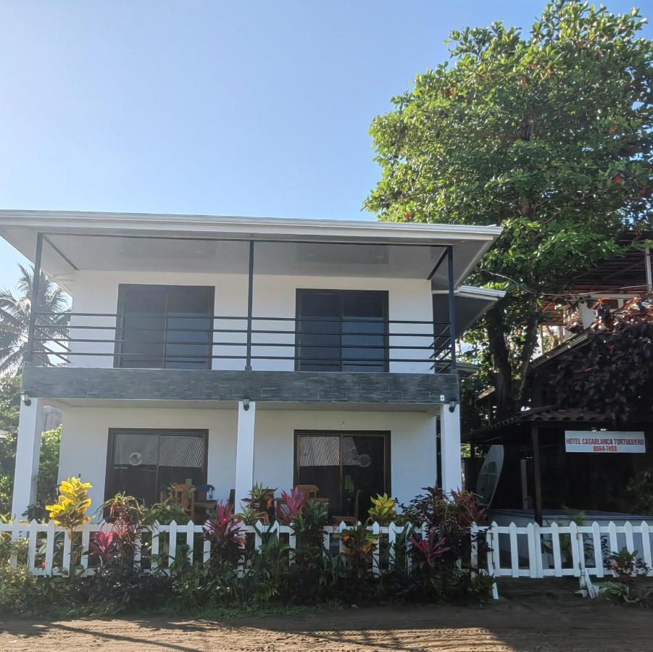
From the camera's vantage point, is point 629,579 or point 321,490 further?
point 321,490

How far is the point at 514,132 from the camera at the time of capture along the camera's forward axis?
1562 centimetres

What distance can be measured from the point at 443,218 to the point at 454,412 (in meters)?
6.89

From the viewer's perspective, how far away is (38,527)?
8.39 m

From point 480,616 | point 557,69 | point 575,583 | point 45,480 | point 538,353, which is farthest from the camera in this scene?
point 538,353

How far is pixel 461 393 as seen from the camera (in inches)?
701

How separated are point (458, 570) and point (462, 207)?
30.8 feet

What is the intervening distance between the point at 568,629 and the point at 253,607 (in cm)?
354

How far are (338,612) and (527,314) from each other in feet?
31.6

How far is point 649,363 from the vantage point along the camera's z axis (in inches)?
455

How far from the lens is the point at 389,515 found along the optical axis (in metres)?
8.79

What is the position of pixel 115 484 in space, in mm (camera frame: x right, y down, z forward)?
(-3665, 2752, 11422)

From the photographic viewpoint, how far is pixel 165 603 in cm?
791

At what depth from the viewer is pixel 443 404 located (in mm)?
10000

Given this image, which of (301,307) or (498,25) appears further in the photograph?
(498,25)

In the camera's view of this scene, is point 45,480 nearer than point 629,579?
No

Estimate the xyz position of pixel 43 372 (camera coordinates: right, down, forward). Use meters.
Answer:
(-4.20, 0.68, 9.73)

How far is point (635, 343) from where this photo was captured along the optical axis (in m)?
11.8

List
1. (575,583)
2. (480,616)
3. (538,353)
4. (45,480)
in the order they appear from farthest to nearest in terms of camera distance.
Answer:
(538,353)
(45,480)
(575,583)
(480,616)

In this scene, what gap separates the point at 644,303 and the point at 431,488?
6.32 meters

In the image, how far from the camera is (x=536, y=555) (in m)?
9.10

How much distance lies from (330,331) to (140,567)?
552cm

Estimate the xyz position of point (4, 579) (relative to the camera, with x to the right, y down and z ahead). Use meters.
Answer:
(-3.89, 3.06, 7.95)
